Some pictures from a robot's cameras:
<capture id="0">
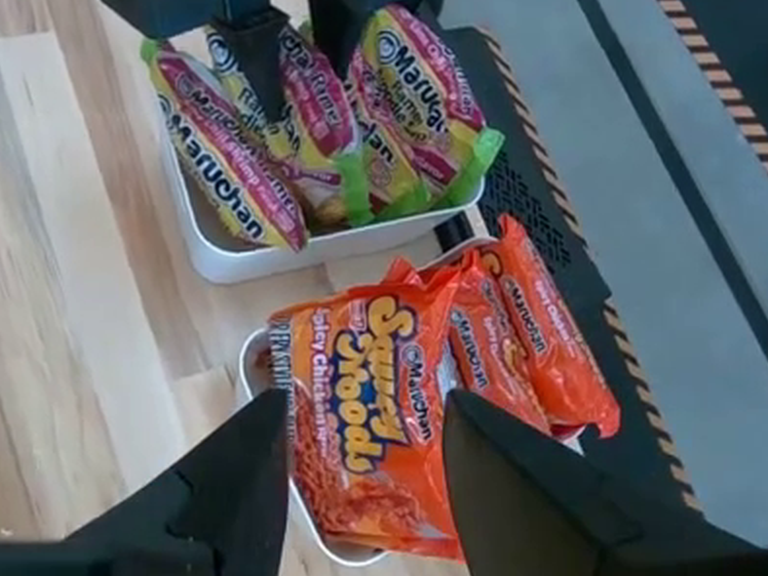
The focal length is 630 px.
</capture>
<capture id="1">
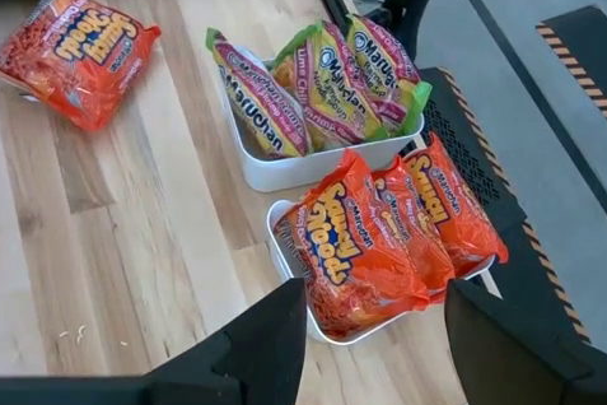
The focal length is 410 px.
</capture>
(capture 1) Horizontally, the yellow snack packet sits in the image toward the right.
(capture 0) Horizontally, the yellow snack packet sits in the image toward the left.
